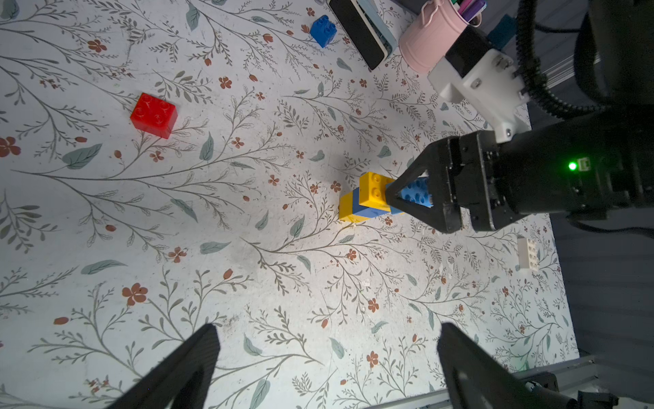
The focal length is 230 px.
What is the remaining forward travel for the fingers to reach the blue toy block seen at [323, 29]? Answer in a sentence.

The approach depth from the fingertips to the blue toy block seen at [323, 29] is about 39.2 centimetres.

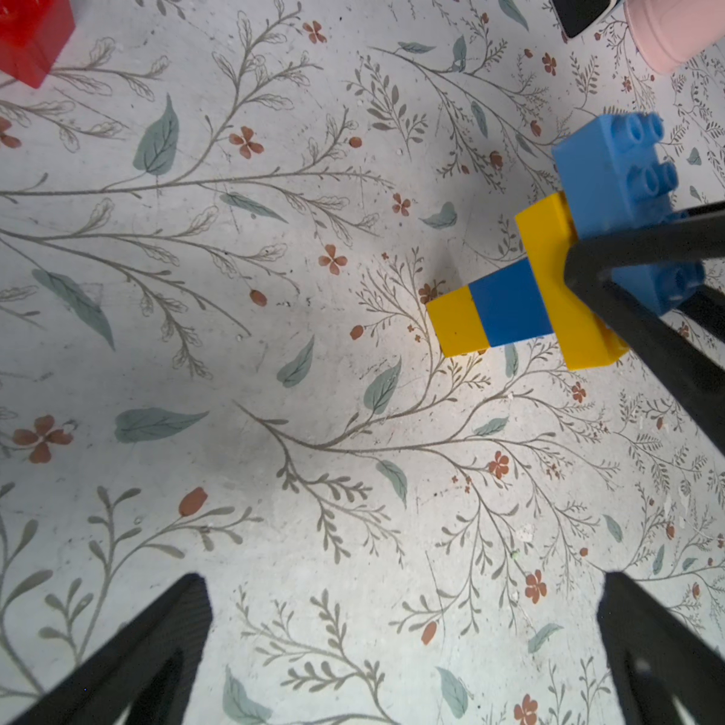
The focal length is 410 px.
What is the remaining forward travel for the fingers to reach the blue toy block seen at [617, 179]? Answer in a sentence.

The approach depth from the fingertips to the blue toy block seen at [617, 179] is about 6.5 centimetres.

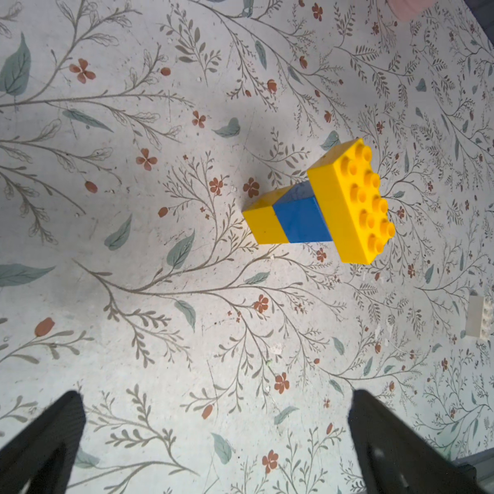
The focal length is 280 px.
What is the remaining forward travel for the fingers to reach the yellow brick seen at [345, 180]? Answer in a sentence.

The approach depth from the fingertips to the yellow brick seen at [345, 180] is about 8.9 centimetres.

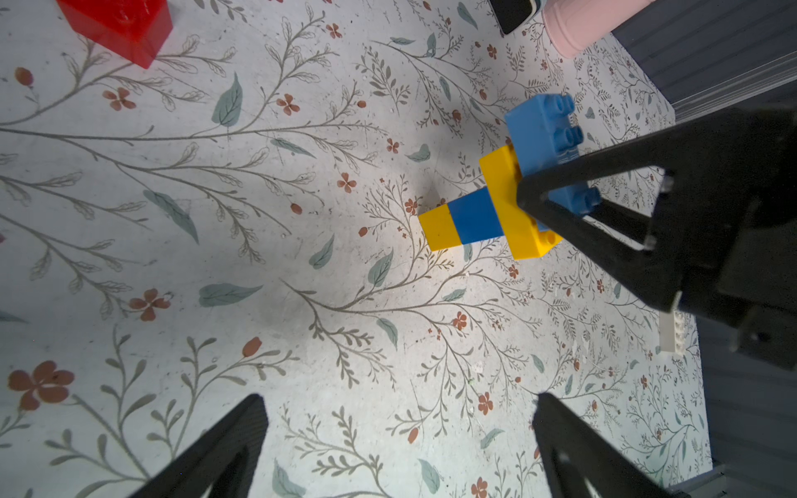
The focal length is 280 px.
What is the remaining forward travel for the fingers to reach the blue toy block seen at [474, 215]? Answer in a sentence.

The approach depth from the fingertips to the blue toy block seen at [474, 215] is about 11.2 centimetres.

